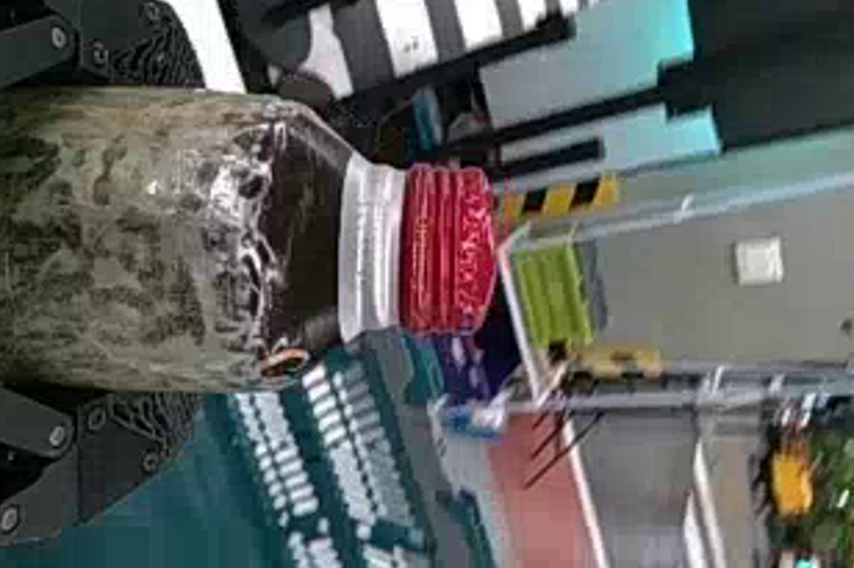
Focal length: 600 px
Question: Would moving the bottle near (176, 245) a bit to the right, as the camera sees it, bring it sideways closer to the red cap near (450, 245)?
(A) yes (B) no
Answer: A

Question: In standard image pixel coordinates, would the check x(the bottle near (176, 245)) > x(the red cap near (450, 245)) pass?
(A) no (B) yes
Answer: A

